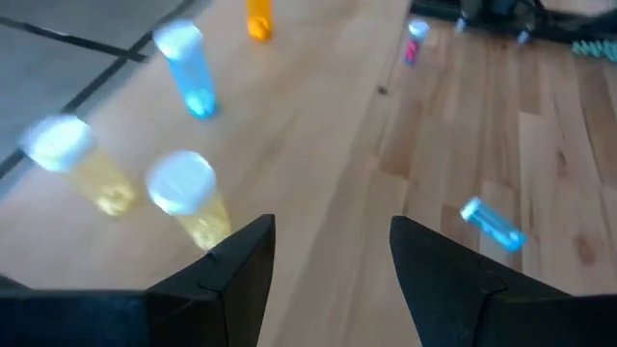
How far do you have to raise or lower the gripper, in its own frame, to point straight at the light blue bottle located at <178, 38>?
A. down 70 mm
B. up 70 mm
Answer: B
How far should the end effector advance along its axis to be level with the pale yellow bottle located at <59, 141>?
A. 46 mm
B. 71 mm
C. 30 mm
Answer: A
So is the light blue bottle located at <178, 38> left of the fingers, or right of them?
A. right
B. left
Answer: B
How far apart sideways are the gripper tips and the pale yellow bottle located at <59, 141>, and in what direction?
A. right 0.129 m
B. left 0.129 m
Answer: B
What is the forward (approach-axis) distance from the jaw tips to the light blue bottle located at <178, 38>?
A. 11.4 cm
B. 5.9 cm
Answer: A
